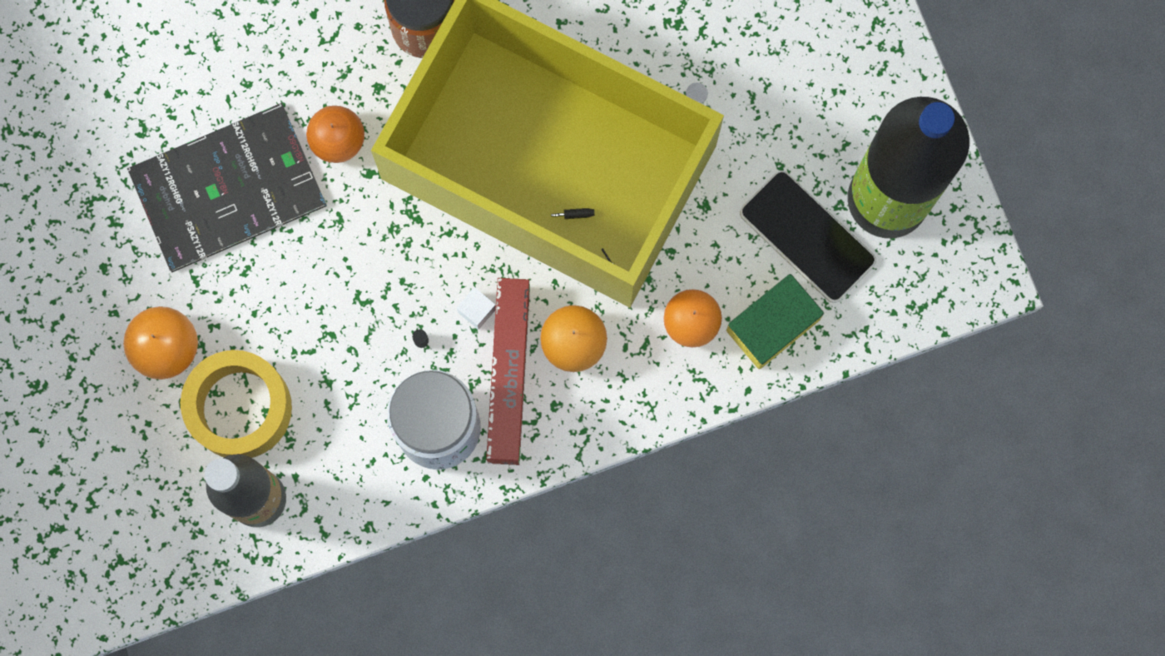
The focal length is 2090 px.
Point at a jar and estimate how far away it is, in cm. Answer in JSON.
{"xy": [434, 419], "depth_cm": 206.5}
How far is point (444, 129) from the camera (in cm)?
224.7
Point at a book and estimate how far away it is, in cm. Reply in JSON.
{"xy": [226, 187], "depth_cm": 222.7}
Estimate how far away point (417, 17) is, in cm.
216.4
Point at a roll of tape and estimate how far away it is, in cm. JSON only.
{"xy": [222, 369], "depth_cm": 216.4}
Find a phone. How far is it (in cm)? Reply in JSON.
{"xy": [807, 236], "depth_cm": 222.2}
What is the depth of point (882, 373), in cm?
309.4
